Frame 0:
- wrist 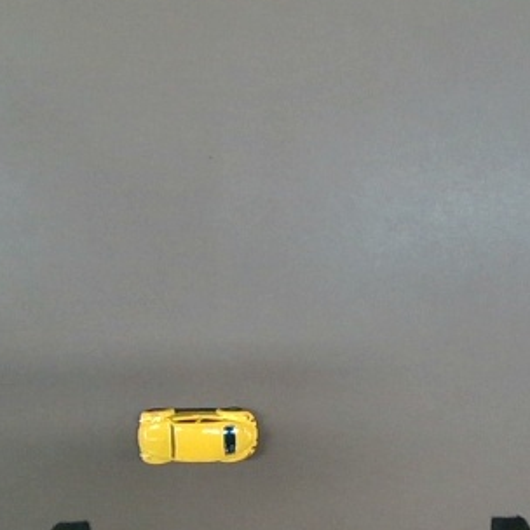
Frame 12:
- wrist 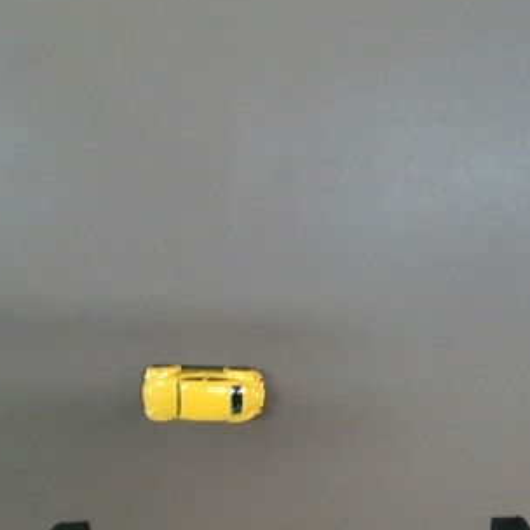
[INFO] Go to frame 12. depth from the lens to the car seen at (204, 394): 56.8 centimetres
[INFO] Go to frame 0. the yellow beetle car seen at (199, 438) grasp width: 4.5 centimetres
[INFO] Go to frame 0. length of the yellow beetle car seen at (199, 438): 10.6 centimetres
